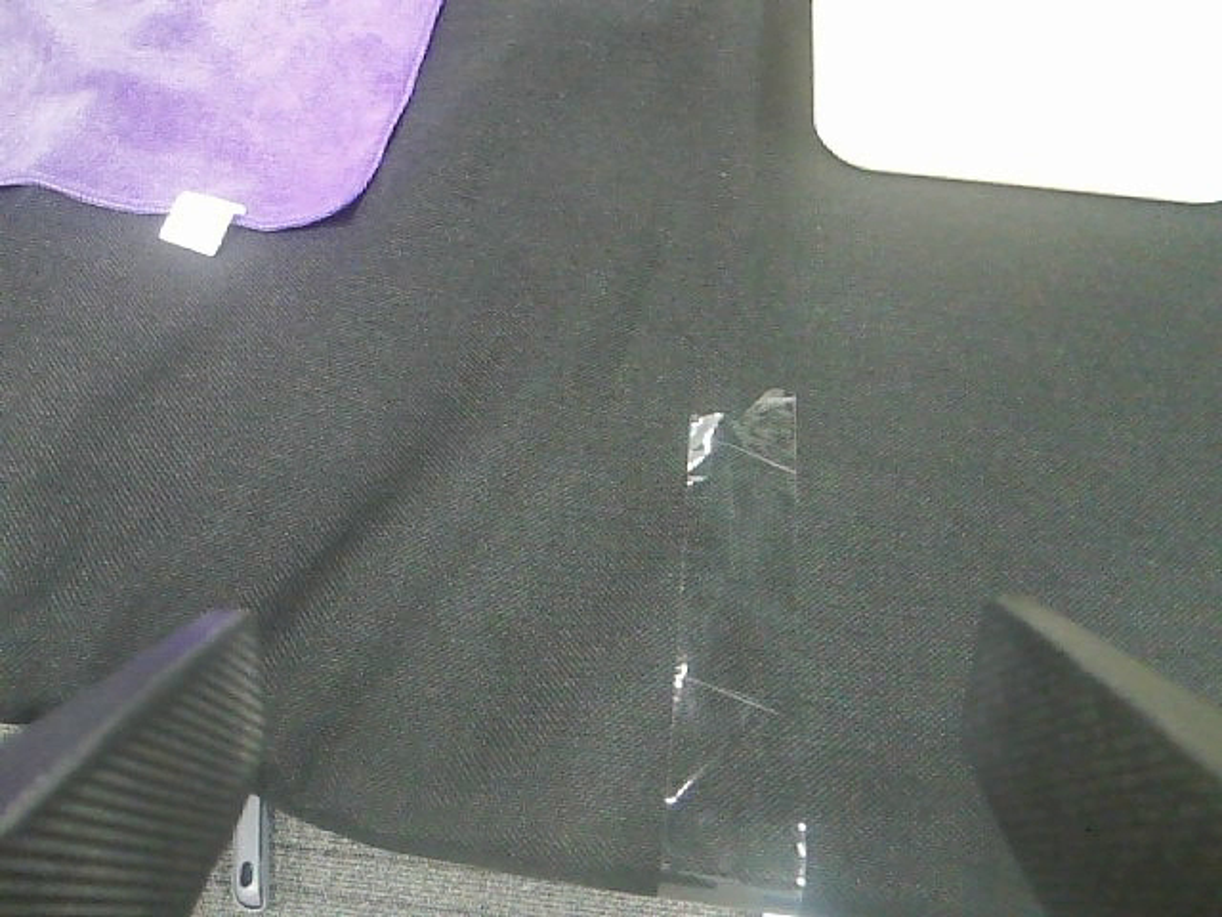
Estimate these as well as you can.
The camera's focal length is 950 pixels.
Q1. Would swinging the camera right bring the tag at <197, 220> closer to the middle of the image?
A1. no

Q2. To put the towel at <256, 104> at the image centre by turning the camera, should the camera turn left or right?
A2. left

